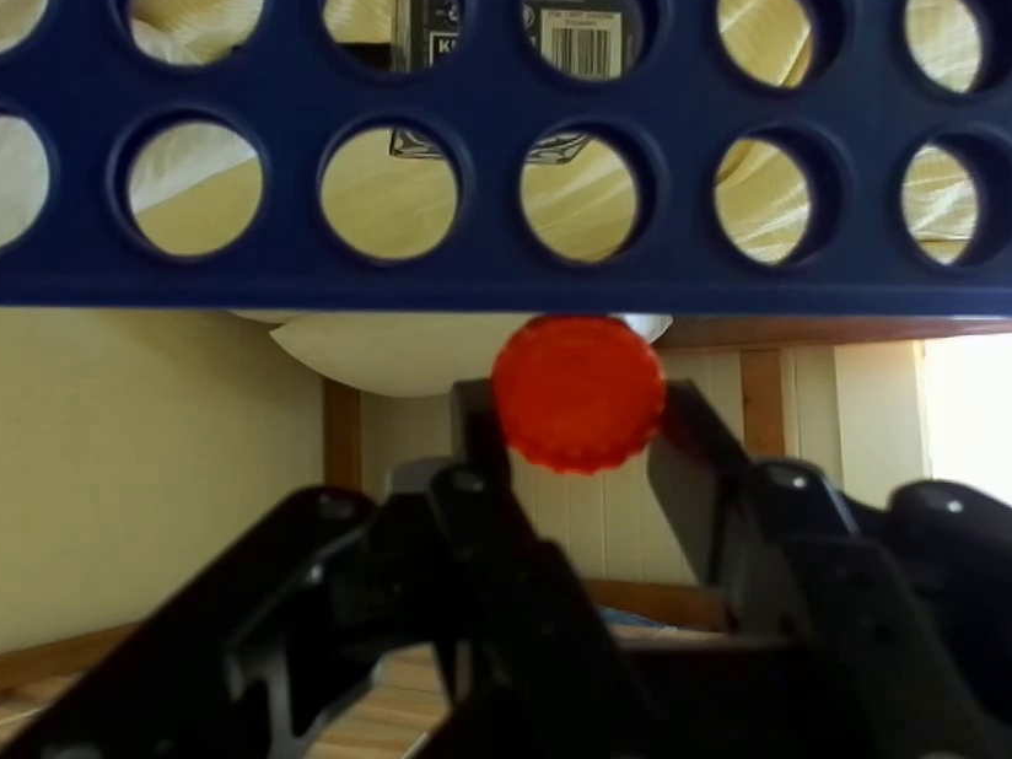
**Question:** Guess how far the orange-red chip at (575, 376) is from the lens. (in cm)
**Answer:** 16.1

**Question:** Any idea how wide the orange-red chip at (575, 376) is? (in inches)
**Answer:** 1.2

